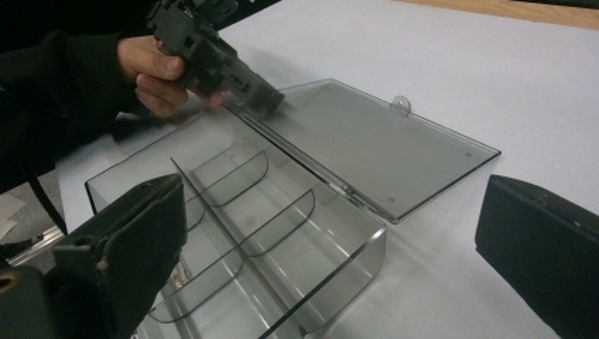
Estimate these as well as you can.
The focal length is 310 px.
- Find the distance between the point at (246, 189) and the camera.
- 249 millimeters
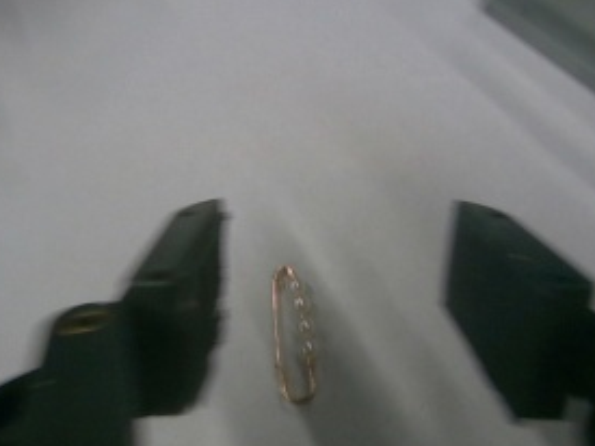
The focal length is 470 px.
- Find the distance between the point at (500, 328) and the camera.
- 77 millimeters
